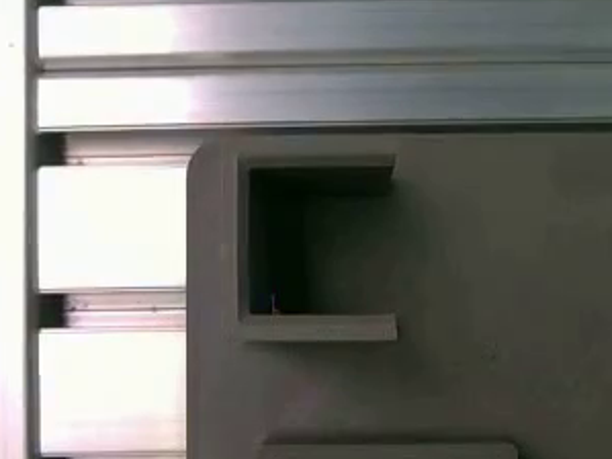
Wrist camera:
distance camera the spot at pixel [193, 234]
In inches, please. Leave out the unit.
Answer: 7.8
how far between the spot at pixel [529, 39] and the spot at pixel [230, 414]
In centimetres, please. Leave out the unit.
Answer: 11.8
